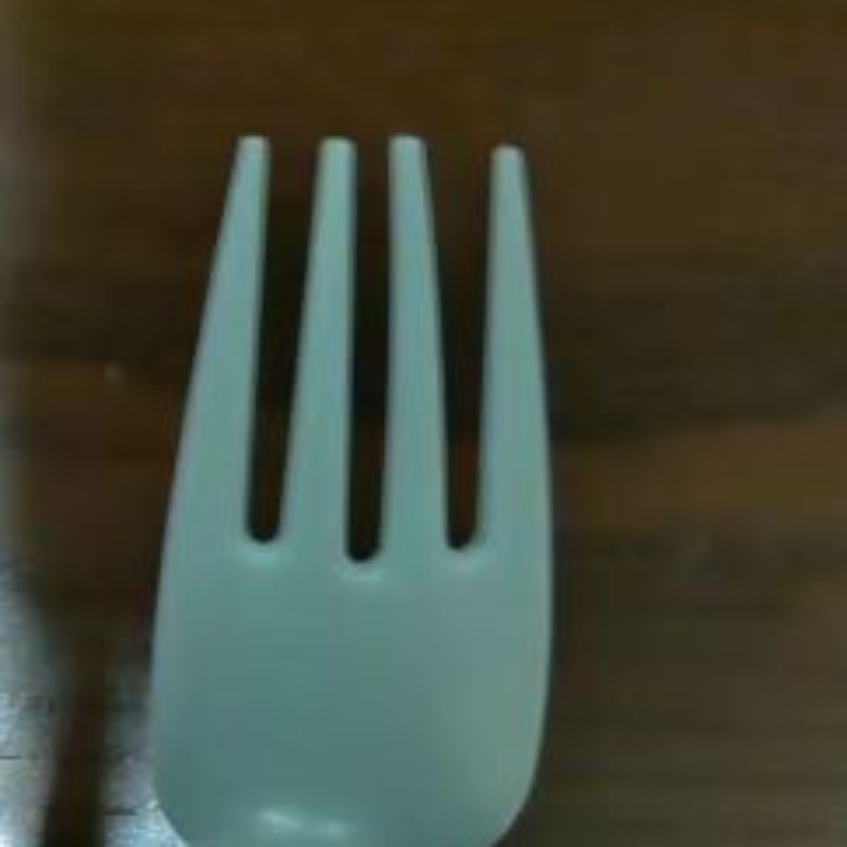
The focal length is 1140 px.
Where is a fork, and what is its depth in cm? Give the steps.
Position in the image: (348, 673)
Edges: (156, 643), (548, 665)
Apparent size = sqrt((548 - 156)^2 + (665 - 643)^2) = 393 px
True size: about 2.6 cm
Depth = focal length * true size / apparent size = 1140 * 2.6 / 393 = 7.5 cm
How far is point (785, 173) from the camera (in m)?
0.070
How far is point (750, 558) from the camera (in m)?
0.082
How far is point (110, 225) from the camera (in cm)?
7.2
